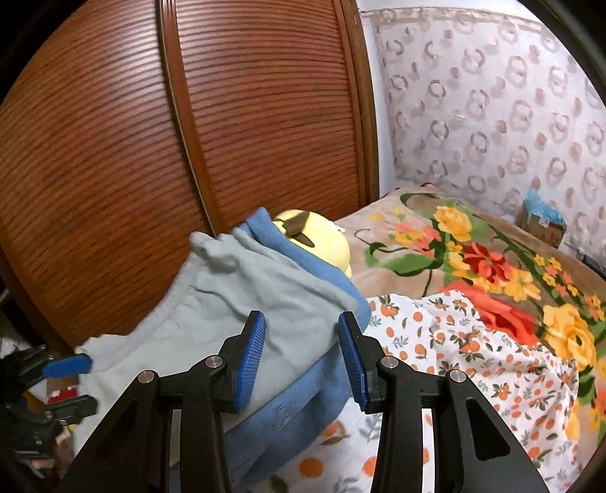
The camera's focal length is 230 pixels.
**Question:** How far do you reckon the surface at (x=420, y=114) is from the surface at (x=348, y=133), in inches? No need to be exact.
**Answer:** The distance is about 37 in.

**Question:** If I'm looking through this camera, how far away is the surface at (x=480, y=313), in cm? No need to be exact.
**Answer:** Roughly 48 cm.

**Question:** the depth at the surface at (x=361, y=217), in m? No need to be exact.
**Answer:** About 0.88 m.

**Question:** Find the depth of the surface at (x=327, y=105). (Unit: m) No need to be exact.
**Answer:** The surface at (x=327, y=105) sits about 0.84 m away.

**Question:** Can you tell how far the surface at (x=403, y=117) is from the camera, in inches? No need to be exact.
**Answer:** The camera is 59 in from the surface at (x=403, y=117).

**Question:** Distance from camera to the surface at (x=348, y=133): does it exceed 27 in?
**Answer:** yes

